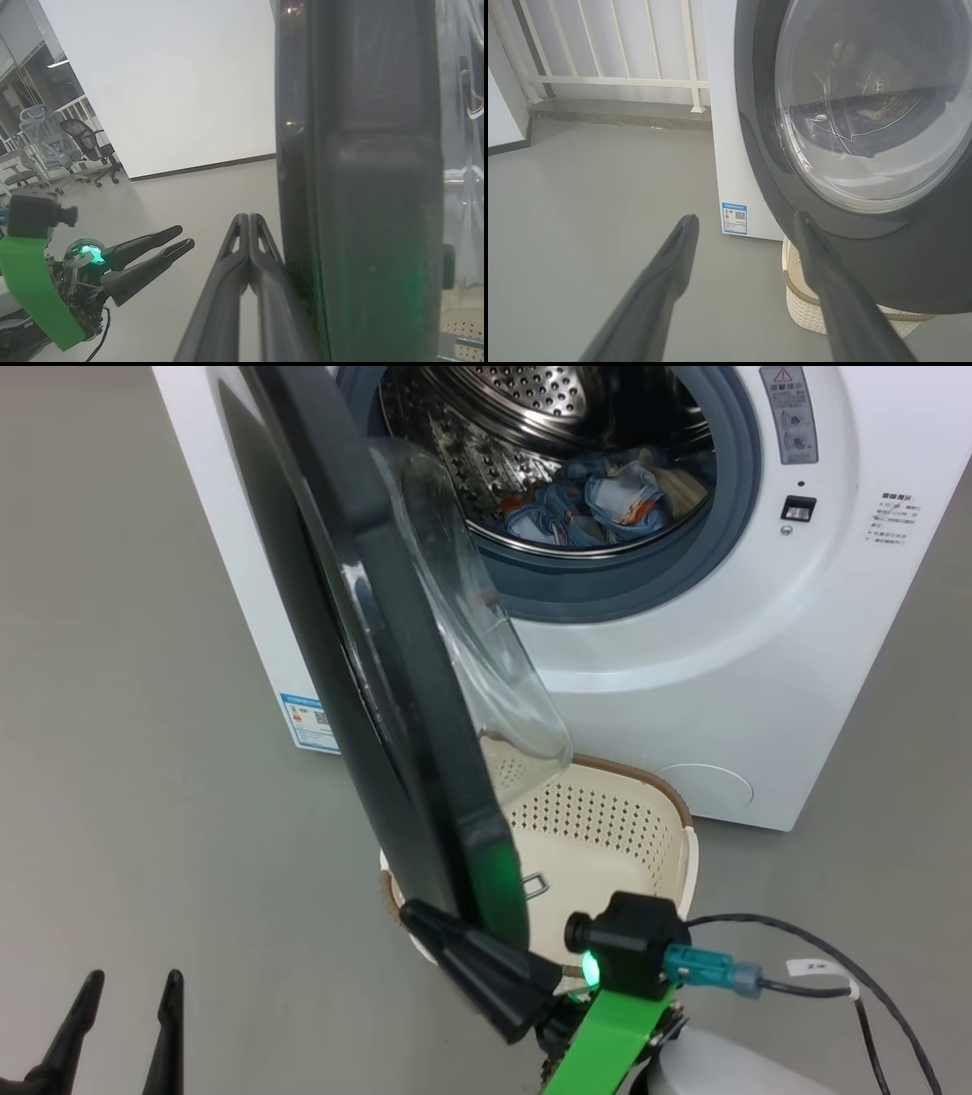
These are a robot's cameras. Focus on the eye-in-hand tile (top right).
Question: What distance is there between the blue label seen at (734, 218) and the white railing seen at (621, 80) in mm?
Answer: 1087

Question: From this vantage point, how far off is point (730, 319) in mm?
Answer: 514

Question: The blue label seen at (734, 218) or the white railing seen at (621, 80): which one is nearer the camera?
Answer: blue label

